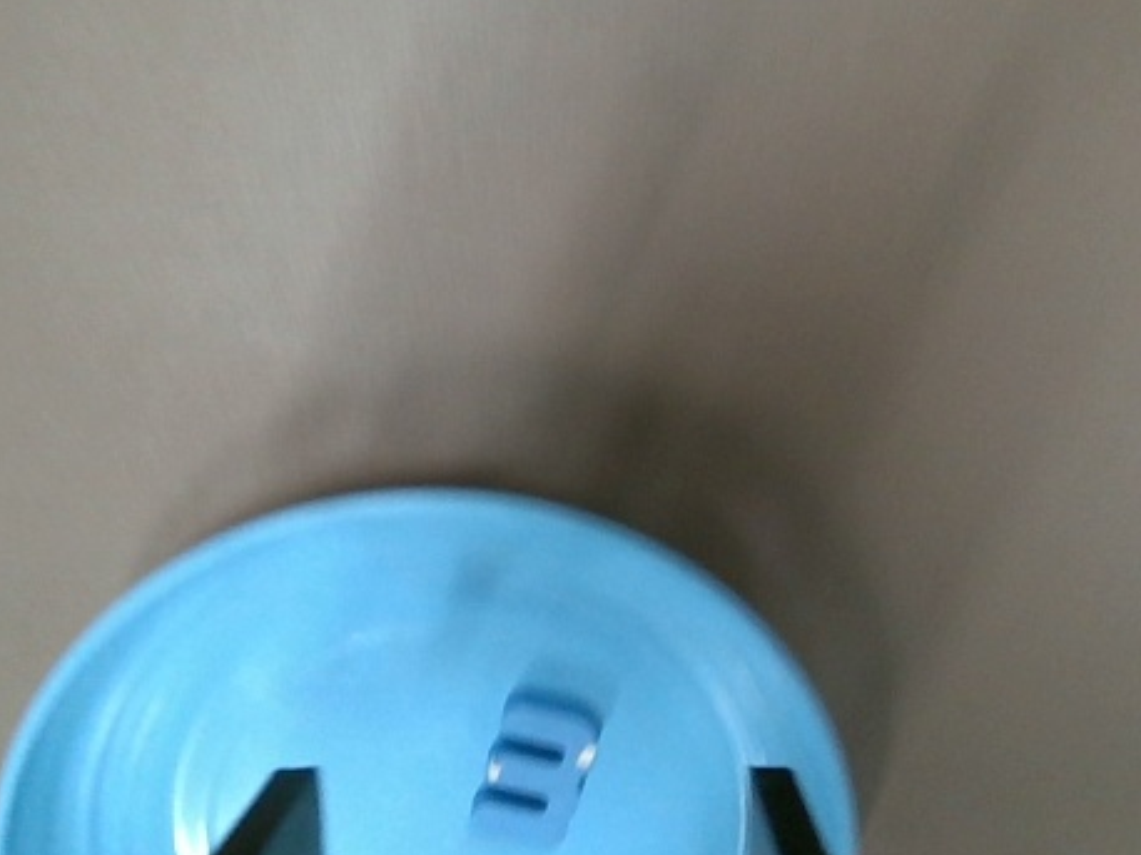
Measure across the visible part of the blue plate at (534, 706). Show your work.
True span ≈ 18.5 cm
Edge pixels: (8, 760), (840, 760)
Apparent span = 840 − 8 = 832 px
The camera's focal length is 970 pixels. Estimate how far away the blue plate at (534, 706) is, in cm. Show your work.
Depth = focal length × true span / apparent span = 970 × 18.5 / 832 = 21.6 cm
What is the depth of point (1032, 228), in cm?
22.2
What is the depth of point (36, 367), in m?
0.214
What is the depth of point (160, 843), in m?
0.233
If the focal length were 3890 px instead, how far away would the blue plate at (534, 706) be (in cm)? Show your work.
Depth = focal length × true span / apparent span = 3890 × 18.5 / 832 = 86.5 cm
